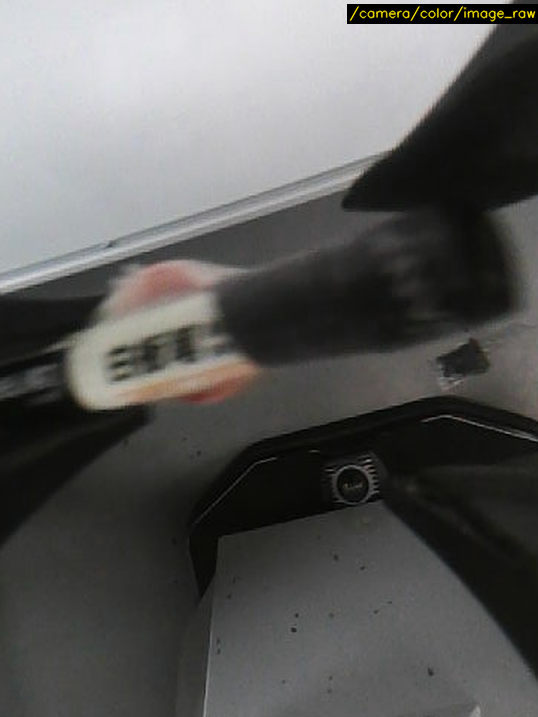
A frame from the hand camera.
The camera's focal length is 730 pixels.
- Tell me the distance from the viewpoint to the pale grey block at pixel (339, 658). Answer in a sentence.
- The camera is separated from the pale grey block at pixel (339, 658) by 64.4 centimetres.
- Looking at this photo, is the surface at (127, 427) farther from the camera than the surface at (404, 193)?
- Yes
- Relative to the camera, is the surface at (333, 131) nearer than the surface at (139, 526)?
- Yes
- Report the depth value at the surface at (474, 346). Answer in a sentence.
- In this image, the depth of the surface at (474, 346) is roughly 107.5 centimetres.
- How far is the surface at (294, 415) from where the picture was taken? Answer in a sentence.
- Measured from the camera, the surface at (294, 415) is 112.8 centimetres away.
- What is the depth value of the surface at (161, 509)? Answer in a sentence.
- The depth of the surface at (161, 509) is 116.1 centimetres.
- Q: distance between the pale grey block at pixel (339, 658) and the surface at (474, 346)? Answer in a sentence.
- Taking depth into account, the pale grey block at pixel (339, 658) and the surface at (474, 346) are 56.3 centimetres apart.
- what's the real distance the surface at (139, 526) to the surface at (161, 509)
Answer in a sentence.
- The segment joining the surface at (139, 526) and the surface at (161, 509) has a length of 4.8 centimetres.
